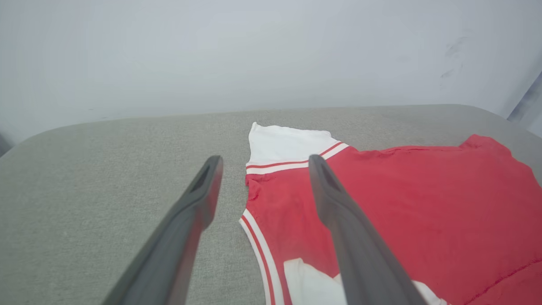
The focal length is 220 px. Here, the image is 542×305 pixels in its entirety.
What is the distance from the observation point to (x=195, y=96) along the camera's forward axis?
626mm

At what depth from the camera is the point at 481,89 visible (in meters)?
0.807

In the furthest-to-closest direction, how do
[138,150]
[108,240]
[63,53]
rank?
[63,53] > [138,150] > [108,240]

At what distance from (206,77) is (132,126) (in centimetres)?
25.8

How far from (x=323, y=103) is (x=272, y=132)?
1.265 feet

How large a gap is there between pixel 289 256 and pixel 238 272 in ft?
0.169

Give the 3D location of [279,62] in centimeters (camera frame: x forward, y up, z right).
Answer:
(60.2, 25.2, 2.6)

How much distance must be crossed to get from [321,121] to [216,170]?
0.370 metres

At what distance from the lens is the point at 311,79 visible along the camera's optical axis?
65.1cm

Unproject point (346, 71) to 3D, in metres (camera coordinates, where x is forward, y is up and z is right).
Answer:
(0.656, 0.248, 0.230)

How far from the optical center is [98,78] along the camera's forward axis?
556 millimetres

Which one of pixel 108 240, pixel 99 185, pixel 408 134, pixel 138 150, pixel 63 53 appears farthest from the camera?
pixel 63 53

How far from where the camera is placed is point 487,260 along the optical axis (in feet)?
0.736

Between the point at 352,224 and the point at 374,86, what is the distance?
75.1cm

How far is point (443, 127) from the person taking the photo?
438mm

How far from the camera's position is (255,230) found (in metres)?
0.235

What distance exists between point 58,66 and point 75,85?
0.053 meters

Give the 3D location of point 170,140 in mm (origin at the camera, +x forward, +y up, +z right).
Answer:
(366, 20, -166)

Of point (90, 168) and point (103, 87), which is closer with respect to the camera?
point (90, 168)

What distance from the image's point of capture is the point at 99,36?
0.492 m

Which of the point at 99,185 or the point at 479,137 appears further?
the point at 479,137

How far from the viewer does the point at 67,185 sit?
283 mm

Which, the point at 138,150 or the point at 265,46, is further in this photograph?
the point at 265,46
